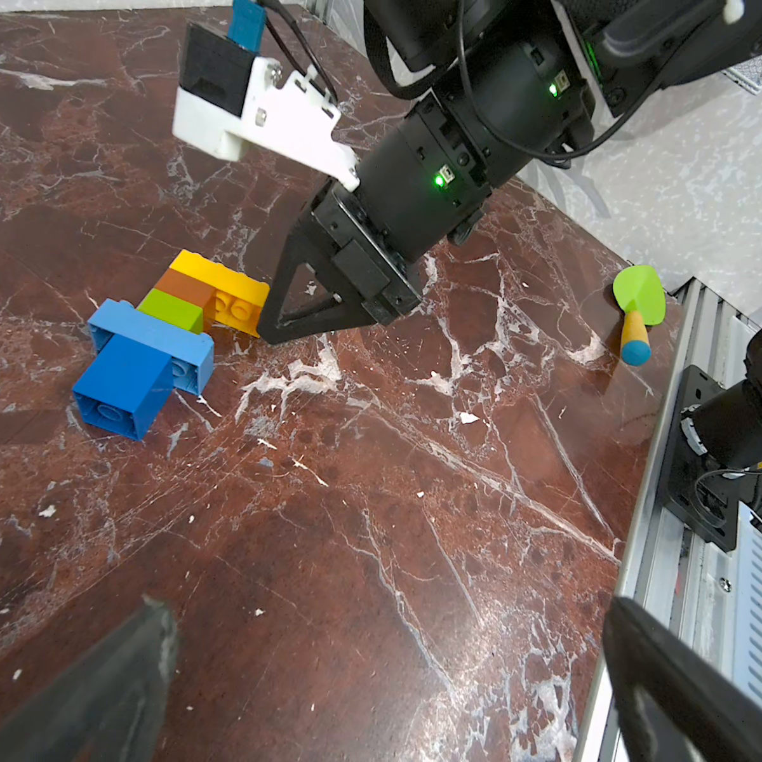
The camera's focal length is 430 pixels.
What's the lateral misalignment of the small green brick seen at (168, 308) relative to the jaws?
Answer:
Should be 0.133 m to the left.
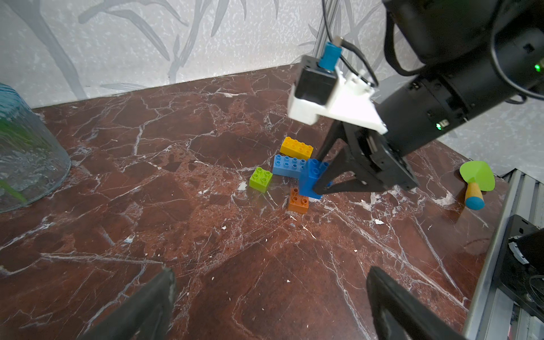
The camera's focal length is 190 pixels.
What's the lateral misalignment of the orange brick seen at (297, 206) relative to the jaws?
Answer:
Should be 0.043 m to the right.
